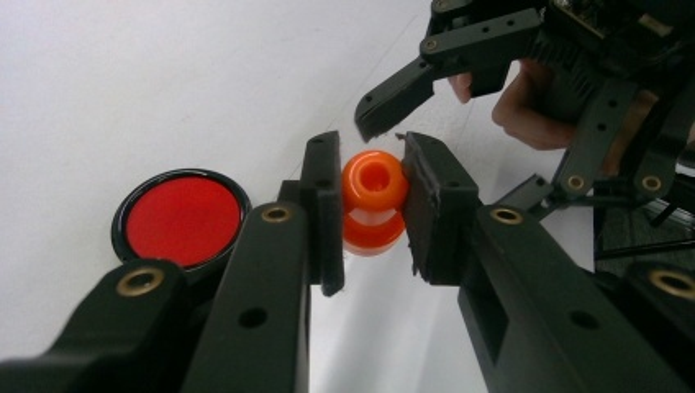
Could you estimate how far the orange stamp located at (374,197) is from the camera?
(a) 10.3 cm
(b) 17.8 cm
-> (a)
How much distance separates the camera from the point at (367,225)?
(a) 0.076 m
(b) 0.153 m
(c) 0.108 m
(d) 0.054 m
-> (c)
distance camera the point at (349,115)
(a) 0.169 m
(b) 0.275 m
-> (b)
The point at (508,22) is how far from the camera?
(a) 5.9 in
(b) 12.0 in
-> (a)
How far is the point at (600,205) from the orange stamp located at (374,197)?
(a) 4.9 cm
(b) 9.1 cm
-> (b)
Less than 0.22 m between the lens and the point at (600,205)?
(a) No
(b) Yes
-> (b)
